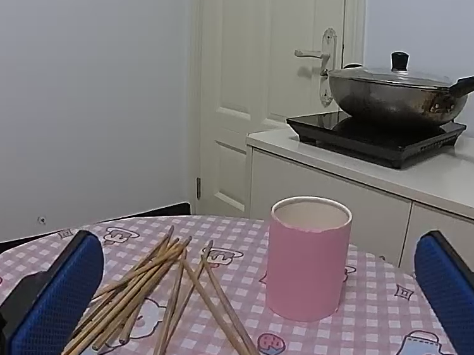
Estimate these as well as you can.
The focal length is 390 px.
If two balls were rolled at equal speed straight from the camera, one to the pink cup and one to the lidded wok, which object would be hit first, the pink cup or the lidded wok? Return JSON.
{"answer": "the pink cup"}

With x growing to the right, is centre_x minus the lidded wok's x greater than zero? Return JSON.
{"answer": "no"}

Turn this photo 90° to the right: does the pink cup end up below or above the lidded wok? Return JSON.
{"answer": "above"}

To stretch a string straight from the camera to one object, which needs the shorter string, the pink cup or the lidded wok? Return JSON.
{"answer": "the pink cup"}

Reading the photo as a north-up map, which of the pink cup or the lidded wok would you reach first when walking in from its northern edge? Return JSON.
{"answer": "the lidded wok"}

